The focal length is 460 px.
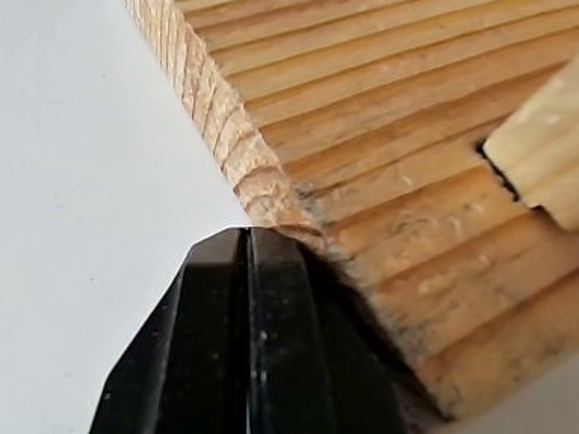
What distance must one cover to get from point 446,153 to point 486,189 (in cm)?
1.0

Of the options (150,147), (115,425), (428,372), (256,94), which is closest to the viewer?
(115,425)

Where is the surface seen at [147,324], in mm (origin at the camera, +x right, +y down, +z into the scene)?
(-21, 16, 66)

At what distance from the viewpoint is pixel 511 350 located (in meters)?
0.080

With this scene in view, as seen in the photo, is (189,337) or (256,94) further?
(256,94)

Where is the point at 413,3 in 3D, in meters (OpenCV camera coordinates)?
(0.032, -0.056, 0.124)

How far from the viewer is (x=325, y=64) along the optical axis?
0.106 metres

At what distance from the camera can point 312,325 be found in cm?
6.4

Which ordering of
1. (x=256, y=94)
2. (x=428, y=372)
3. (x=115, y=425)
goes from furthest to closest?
(x=256, y=94), (x=428, y=372), (x=115, y=425)

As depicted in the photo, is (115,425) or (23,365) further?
(23,365)

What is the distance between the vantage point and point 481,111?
4.07 inches

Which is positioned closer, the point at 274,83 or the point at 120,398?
the point at 120,398

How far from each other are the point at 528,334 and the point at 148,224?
82mm

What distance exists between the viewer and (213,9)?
0.366 ft

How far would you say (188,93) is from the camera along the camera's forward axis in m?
0.120

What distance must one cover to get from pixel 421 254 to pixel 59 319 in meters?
0.074

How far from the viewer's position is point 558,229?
9.0 centimetres

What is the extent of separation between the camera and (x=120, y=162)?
11.9 centimetres

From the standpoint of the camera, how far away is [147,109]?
0.132 m

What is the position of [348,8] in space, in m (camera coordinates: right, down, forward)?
(0.015, -0.053, 0.119)

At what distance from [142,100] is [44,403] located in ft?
0.284

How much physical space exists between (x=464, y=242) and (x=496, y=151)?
0.78 inches

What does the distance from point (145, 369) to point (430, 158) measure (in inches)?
2.58
